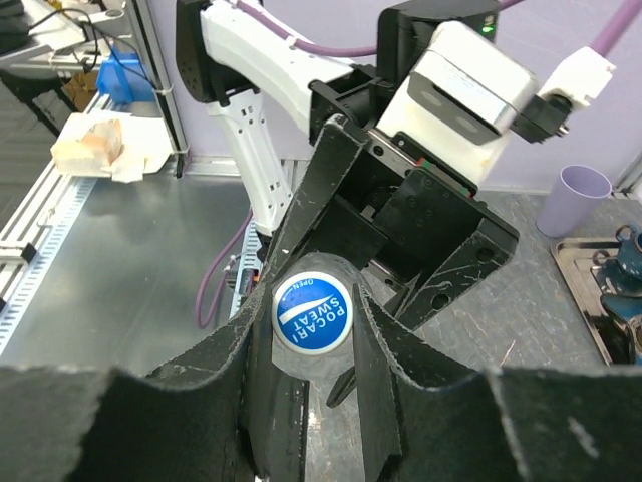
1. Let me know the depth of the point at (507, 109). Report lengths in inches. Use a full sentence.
The camera sees the point at (507, 109) at a depth of 5.6 inches.
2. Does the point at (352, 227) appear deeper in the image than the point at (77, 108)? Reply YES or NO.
NO
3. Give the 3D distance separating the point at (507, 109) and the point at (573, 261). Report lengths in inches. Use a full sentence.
The straight-line distance between the point at (507, 109) and the point at (573, 261) is 28.8 inches.
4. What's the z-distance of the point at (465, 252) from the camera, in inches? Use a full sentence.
The camera is separated from the point at (465, 252) by 7.2 inches.
